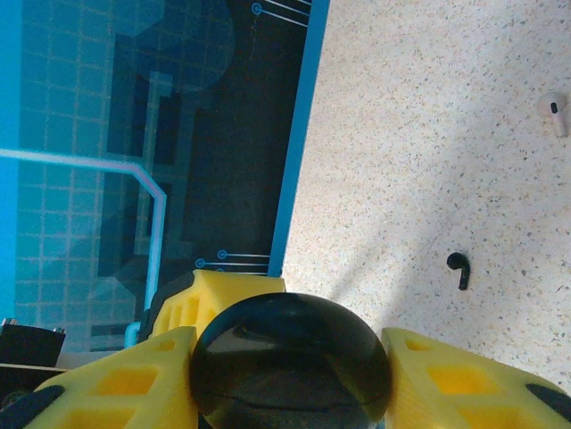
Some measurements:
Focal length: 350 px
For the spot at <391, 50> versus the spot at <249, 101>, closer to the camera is the spot at <391, 50>.
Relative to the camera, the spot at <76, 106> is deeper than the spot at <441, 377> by 44.2cm.
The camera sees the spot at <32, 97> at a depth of 48.7cm.
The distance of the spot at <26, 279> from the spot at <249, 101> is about 45.8cm.
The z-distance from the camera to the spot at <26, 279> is 53.4cm.
